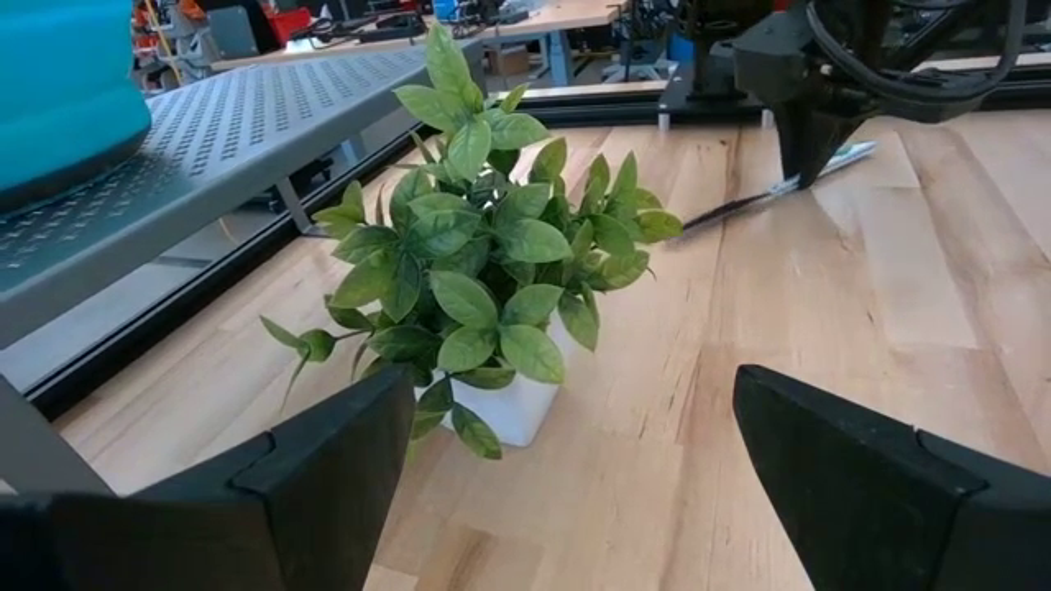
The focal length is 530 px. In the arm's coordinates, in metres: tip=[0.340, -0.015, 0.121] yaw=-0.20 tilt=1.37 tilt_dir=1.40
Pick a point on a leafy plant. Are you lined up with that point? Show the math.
Leafy plant: pixel (477, 296)
Where the gripper would land if it went straight down: below the image
Gap right in the image ~ -0.030 m
Gap up in the image ~ 0.068 m
Image right, in the arm's axes = (cos(yaw), sin(yaw)) = (cos(-0.20), sin(-0.20)) = (0.980, -0.199)
Image up, in the arm's axes = (-sin(yaw), cos(yaw)) = (0.199, 0.980)
Move = gap right * image right + gap up * image up = -0.030 * (0.980, -0.199) + 0.068 * (0.199, 0.980) = (-0.016, 0.073) m
New position = tip + move = (0.340, -0.015) + (-0.016, 0.073) = (0.324, 0.058) m
Distance to move = sqrt((-0.016)**2 + 0.073**2) = 0.075 m
Lined up (within 0.02 m)? 0.075 >= 0.02, so no
